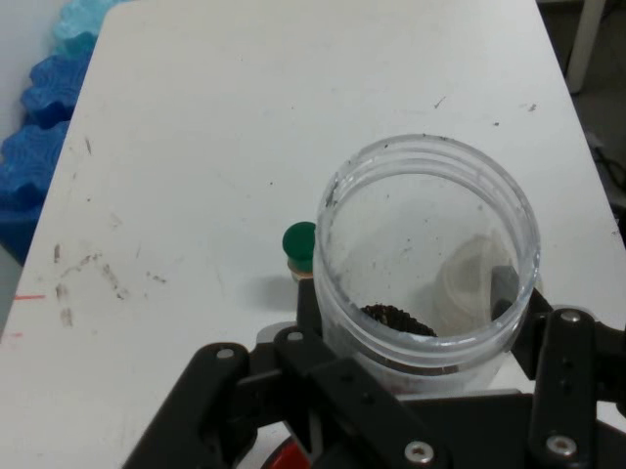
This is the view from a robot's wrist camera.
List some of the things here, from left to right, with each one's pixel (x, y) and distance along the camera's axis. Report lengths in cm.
1. blue foam block: [52, 98], 83.8 cm
2. bottle with green cap: [298, 240], 47.2 cm

